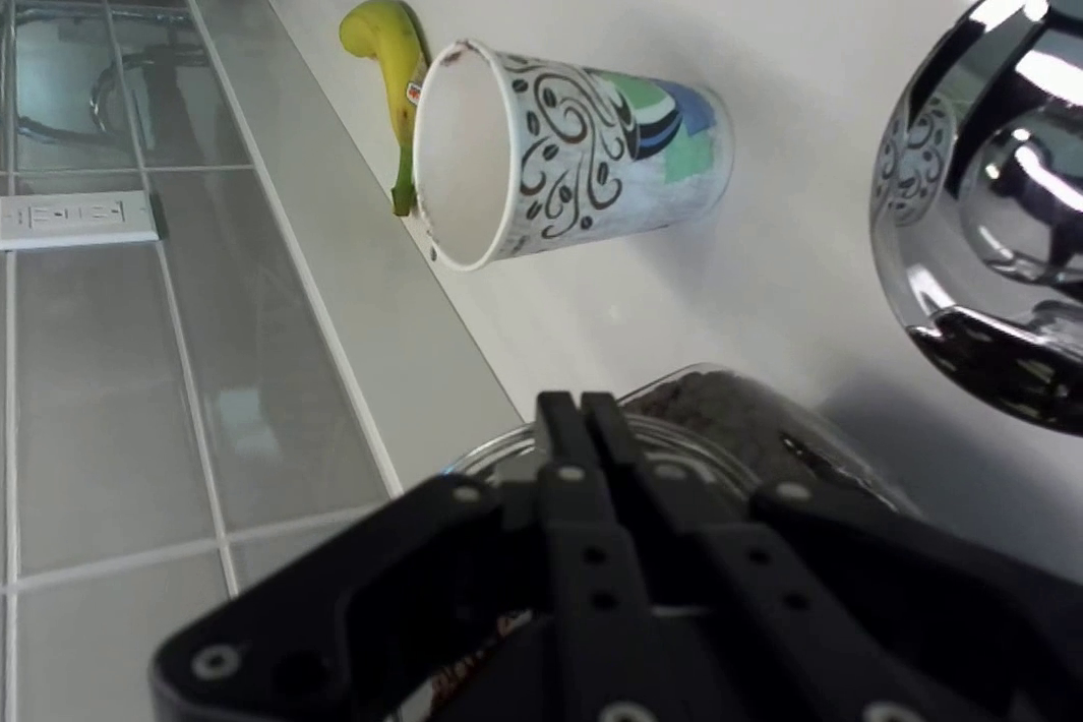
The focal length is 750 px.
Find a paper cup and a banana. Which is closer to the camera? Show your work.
Paper cup: pixel (569, 154), depth ≈ 27.3 cm
Banana: pixel (379, 37), depth ≈ 58.1 cm
Comparison: 27.3 < 58.1
Answer: paper cup
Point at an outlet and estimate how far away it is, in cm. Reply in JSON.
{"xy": [72, 220], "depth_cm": 60.8}
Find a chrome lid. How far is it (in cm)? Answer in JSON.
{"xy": [976, 189], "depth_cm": 21.6}
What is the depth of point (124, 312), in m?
0.547
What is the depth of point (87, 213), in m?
0.618
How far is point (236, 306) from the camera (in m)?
0.571
